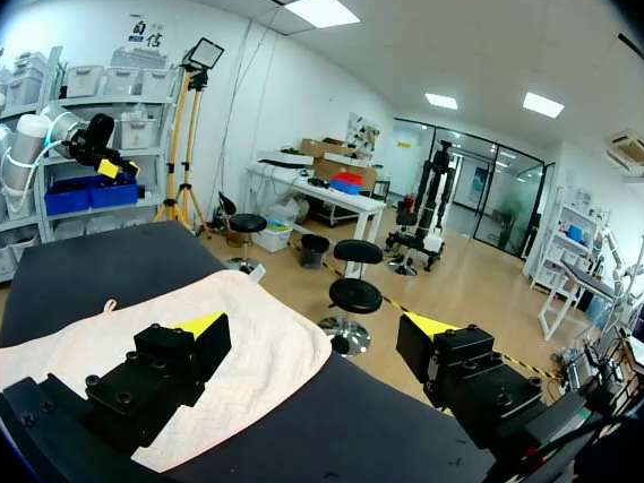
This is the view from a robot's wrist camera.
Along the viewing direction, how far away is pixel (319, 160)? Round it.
280 cm
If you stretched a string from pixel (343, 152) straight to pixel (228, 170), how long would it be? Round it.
148 cm
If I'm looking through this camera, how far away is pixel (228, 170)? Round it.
231 cm
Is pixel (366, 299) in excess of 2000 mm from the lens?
no
